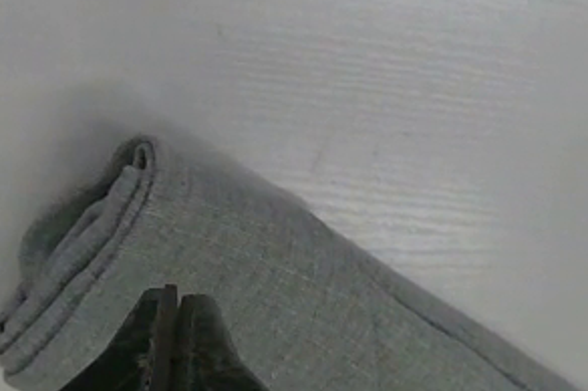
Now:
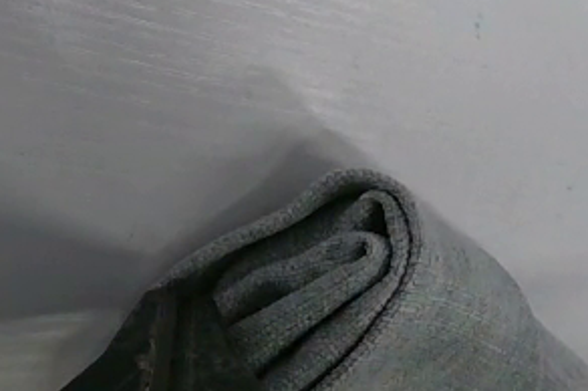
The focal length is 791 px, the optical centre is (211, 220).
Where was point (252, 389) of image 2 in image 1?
on the gripper
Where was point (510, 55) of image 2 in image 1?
[263, 54]
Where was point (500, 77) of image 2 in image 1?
[261, 71]
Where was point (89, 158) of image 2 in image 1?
out of view
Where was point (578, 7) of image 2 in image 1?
[310, 12]
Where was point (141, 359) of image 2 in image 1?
on the gripper
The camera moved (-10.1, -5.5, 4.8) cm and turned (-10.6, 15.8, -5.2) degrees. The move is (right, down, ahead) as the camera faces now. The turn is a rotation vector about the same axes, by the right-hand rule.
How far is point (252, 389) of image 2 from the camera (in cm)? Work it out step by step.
Same point in image 1: it moves with the camera, so can't triangulate
Depth by eye: about 9.6 cm
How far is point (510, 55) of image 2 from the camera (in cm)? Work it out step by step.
Same point in image 1: (263, 54)
Lens distortion: small
Without the rotation = (263, 54) rotated by (10.6, -15.8, 5.2) degrees = (62, -117)
Parallax in x = 62 - 510 = -448 px
Pixels from centre = 62 - 211 = -149 px
Depth = (focal length * move right - pixels from centre * move ahead) / parallax = (791 * (-10.1) - (-149) * 4.8) / (-448) = (-7989.1 - (-715.2)) / (-448) = -7273.9 / (-448) = 16.2 cm
